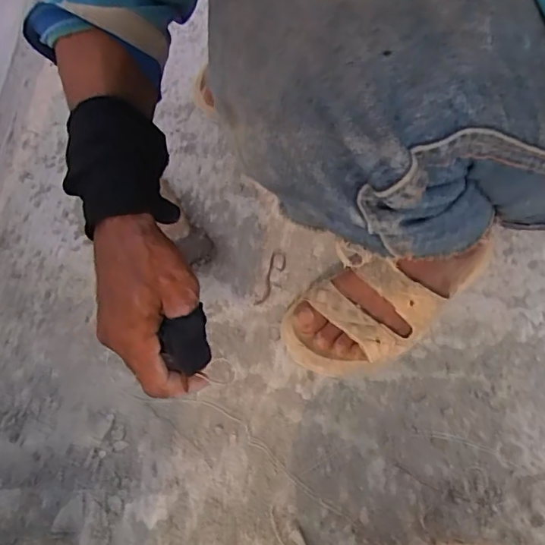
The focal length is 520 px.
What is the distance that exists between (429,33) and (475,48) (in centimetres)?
2.5

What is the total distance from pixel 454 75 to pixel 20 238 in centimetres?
57.1

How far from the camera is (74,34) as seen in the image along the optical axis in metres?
0.388

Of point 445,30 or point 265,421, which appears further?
point 265,421

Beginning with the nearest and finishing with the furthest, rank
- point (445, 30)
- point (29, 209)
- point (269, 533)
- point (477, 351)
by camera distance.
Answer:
point (445, 30), point (269, 533), point (477, 351), point (29, 209)

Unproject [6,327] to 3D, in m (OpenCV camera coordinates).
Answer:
(-0.295, 0.061, 0.574)

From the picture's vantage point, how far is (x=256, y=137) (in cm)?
22.2

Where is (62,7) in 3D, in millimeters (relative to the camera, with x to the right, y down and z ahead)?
(-151, -191, 374)

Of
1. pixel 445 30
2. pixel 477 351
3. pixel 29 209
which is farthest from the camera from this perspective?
pixel 29 209

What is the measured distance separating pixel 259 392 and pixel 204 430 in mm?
67

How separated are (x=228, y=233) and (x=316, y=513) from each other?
32.0cm

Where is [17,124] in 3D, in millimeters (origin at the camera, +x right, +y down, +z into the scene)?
(-358, -208, 726)

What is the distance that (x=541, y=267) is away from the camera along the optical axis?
1.913 ft

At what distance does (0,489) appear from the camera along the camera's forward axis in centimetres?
49.1

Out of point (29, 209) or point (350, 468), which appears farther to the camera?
point (29, 209)

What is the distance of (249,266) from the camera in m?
0.603

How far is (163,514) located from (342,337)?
23.7 centimetres

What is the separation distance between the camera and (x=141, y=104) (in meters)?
0.421

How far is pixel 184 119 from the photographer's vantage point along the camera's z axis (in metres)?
0.712

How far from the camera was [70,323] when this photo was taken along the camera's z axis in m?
0.576

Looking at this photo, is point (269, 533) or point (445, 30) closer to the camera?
point (445, 30)

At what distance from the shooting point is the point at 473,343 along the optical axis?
21.64 inches

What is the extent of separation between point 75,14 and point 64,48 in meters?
0.032
